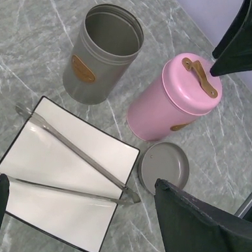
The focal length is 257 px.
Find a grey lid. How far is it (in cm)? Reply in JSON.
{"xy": [163, 166], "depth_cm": 53.0}
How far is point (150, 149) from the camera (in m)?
0.51
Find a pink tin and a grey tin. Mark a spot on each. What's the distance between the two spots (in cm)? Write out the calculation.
Pink tin: at (170, 105), depth ≈ 42.1 cm
Grey tin: at (92, 73), depth ≈ 43.1 cm
Offset in the image plane ≈ 14.1 cm
Depth offset = 43.1 − 42.1 = 1.0 cm
Total distance = √(offset in the image plane² + depth offset²) = √(14.1² + 1.0²) = 14.1 cm
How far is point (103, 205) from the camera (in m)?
0.46
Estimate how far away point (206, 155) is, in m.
0.58
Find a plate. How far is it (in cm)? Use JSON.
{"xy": [72, 210], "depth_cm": 43.7}
